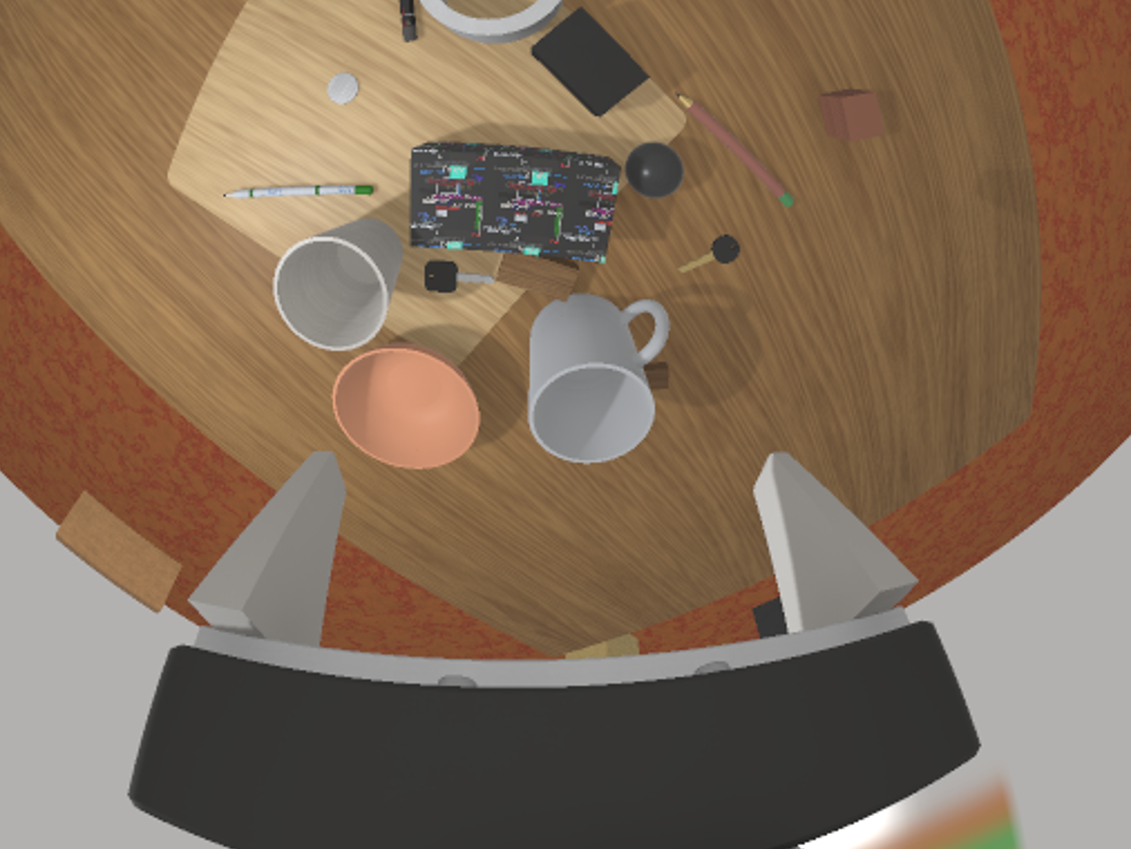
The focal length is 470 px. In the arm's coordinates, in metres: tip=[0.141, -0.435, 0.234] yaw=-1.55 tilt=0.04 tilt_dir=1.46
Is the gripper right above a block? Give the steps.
Block: at (539, 273)
Where the gripper would land: (543, 206)
Gap right in the image ~ 0.001 m
Gap up in the image ~ -0.063 m
Image right, in the arm's axes = (cos(yaw), sin(yaw)) = (cos(-1.55), sin(-1.55)) = (0.021, -1.000)
Image up, in the arm's axes = (-sin(yaw), cos(yaw)) = (1.000, 0.021)
Move = gap right * image right + gap up * image up = 0.001 * (0.021, -1.000) + (-0.063) * (1.000, 0.021) = (-0.063, -0.002) m
Target = tip + move = (0.141, -0.435) + (-0.063, -0.002) = (0.078, -0.437) m
Length of the move = sqrt((-0.063)**2 + (-0.002)**2) = 0.063 m
Lined up (within 0.02 m)? 0.063 >= 0.02, so no
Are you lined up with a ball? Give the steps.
Ball: at (653, 170)
Where the gripper would land: (543, 206)
Gap right in the image ~ 0.075 m
Gap up in the image ~ 0.028 m
Image right, in the arm's axes = (cos(yaw), sin(yaw)) = (cos(-1.55), sin(-1.55)) = (0.021, -1.000)
Image up, in the arm's axes = (-sin(yaw), cos(yaw)) = (1.000, 0.021)
Move = gap right * image right + gap up * image up = 0.075 * (0.021, -1.000) + 0.028 * (1.000, 0.021) = (0.030, -0.074) m
Target = tip + move = (0.141, -0.435) + (0.030, -0.074) = (0.171, -0.509) m
Length of the move = sqrt(0.030**2 + (-0.074)**2) = 0.080 m
Lined up (within 0.02 m)? 0.080 >= 0.02, so no
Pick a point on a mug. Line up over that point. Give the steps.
Mug: at (593, 396)
Where the gripper would land: (543, 206)
Gap right in the image ~ 0.052 m
Gap up in the image ~ -0.170 m
Image right, in the arm's axes = (cos(yaw), sin(yaw)) = (cos(-1.55), sin(-1.55)) = (0.021, -1.000)
Image up, in the arm's axes = (-sin(yaw), cos(yaw)) = (1.000, 0.021)
Move = gap right * image right + gap up * image up = 0.052 * (0.021, -1.000) + (-0.170) * (1.000, 0.021) = (-0.169, -0.056) m
Target = tip + move = (0.141, -0.435) + (-0.169, -0.056) = (-0.028, -0.491) m
Length of the move = sqrt((-0.169)**2 + (-0.056)**2) = 0.178 m
Already lined up (within 0.02 m)? 0.178 >= 0.02, so no
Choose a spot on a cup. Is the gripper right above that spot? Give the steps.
Cup: at (338, 284)
Where the gripper would land: (543, 206)
Gap right in the image ~ -0.165 m
Gap up in the image ~ -0.071 m
Image right, in the arm's axes = (cos(yaw), sin(yaw)) = (cos(-1.55), sin(-1.55)) = (0.021, -1.000)
Image up, in the arm's axes = (-sin(yaw), cos(yaw)) = (1.000, 0.021)
Move = gap right * image right + gap up * image up = -0.165 * (0.021, -1.000) + (-0.071) * (1.000, 0.021) = (-0.074, 0.164) m
Target = tip + move = (0.141, -0.435) + (-0.074, 0.164) = (0.067, -0.271) m
Length of the move = sqrt((-0.074)**2 + 0.164**2) = 0.180 m
Lined up (within 0.02 m)? 0.180 >= 0.02, so no
